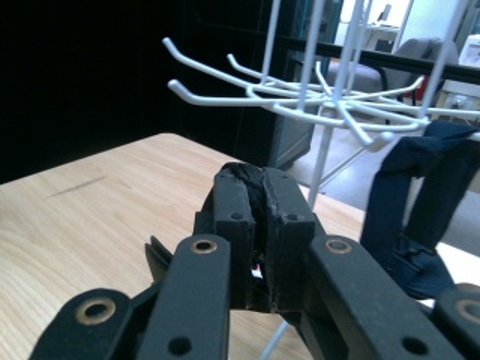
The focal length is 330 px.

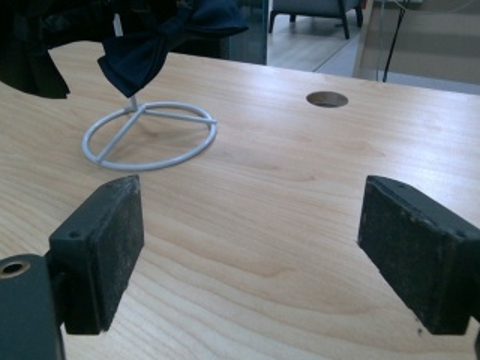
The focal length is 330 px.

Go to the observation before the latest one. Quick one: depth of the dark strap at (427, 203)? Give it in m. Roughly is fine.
0.2
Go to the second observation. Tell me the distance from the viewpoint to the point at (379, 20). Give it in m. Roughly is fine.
1.3
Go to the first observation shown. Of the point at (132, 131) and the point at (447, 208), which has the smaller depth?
point at (447, 208)
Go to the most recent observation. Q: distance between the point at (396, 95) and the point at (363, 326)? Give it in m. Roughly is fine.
0.3
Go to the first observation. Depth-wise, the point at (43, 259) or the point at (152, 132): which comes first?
point at (43, 259)
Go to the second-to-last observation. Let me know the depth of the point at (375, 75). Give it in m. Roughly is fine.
2.9
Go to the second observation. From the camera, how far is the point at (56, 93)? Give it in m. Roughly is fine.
0.2
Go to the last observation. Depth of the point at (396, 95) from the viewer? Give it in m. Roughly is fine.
0.4
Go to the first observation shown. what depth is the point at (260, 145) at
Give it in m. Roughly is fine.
1.5
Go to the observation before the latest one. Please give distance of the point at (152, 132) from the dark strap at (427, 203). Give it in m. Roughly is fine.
1.4
